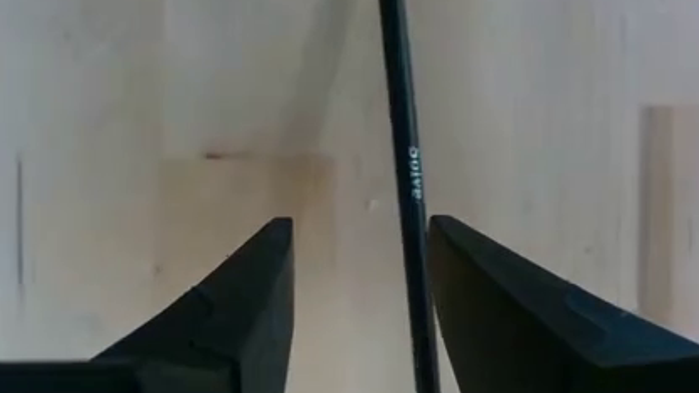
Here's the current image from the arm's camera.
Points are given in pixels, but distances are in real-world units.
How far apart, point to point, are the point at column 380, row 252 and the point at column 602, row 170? 6.7 cm
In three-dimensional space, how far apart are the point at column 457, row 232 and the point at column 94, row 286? 9.1 cm
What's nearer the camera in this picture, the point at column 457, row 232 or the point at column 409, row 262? the point at column 457, row 232
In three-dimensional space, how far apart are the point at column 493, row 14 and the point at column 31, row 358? 14.8 cm
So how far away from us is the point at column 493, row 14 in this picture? 14.5 cm
